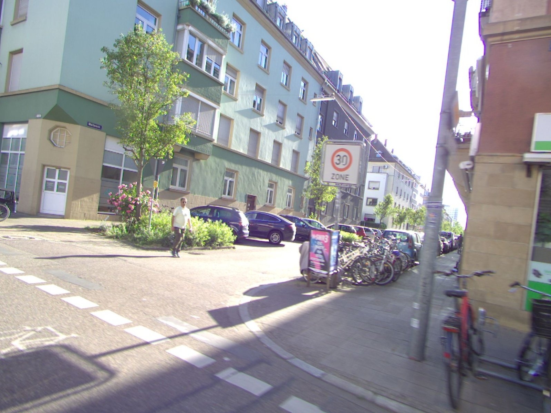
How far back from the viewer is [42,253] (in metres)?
7.24

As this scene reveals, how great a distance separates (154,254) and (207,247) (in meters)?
3.25

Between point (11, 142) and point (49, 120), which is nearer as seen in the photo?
point (49, 120)

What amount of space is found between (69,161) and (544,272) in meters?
16.3

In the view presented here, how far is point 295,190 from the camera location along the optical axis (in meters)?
32.3

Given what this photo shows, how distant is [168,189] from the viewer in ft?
62.8

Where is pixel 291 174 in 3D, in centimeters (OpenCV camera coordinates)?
(148, -280, 3125)

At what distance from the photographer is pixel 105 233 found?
11722 mm

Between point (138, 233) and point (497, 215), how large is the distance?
34.3 ft

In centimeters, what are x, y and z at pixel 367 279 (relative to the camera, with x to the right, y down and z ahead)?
(228, 175, 838)

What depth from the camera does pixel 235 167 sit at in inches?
950

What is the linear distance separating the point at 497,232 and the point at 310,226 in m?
17.5

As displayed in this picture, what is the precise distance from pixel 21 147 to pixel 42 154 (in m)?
2.32

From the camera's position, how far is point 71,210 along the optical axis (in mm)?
14664

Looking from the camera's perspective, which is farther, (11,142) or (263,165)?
(263,165)

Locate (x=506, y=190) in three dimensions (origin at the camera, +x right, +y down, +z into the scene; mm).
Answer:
(3956, -258, 5888)

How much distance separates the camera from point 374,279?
8.36 m

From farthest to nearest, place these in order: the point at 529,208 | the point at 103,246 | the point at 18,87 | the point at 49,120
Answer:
the point at 18,87 → the point at 49,120 → the point at 103,246 → the point at 529,208

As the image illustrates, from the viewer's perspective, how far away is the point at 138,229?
41.5ft

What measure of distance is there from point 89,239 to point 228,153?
13.9 metres

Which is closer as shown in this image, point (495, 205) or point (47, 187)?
point (495, 205)

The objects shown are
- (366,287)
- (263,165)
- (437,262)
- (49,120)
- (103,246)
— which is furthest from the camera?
(263,165)

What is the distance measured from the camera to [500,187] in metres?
5.92
